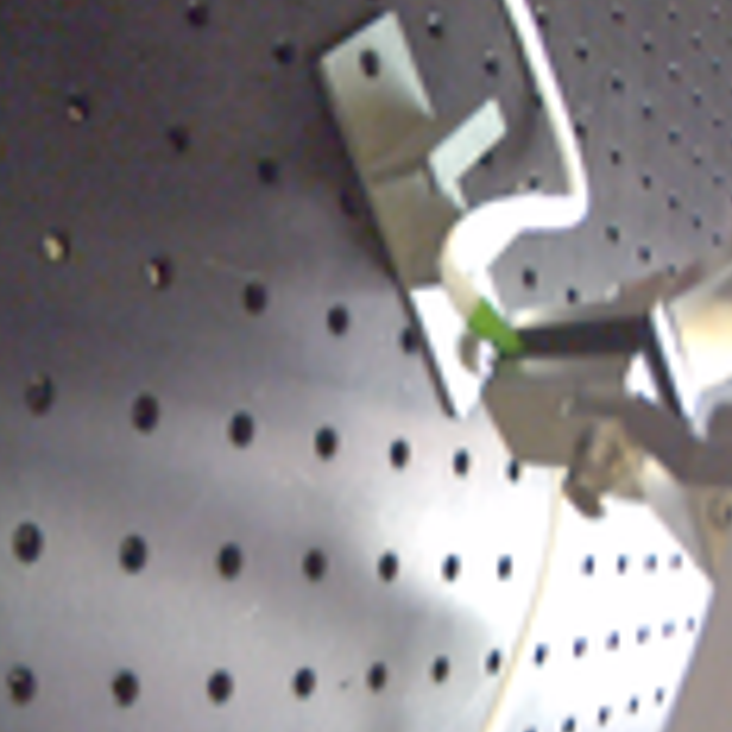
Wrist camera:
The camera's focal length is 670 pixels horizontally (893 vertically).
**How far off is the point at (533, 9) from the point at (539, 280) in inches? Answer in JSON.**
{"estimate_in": 3.0}

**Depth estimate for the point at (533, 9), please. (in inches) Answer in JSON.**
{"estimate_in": 8.8}

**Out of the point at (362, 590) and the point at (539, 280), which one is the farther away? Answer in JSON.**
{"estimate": "point at (539, 280)"}

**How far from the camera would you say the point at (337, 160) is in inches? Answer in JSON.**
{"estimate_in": 6.9}

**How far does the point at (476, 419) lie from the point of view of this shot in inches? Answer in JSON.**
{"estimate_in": 8.2}

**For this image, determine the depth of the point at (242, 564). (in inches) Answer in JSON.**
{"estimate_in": 6.4}

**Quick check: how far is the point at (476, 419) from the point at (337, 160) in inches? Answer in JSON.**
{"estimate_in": 3.0}

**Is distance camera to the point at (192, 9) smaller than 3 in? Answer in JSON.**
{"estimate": false}

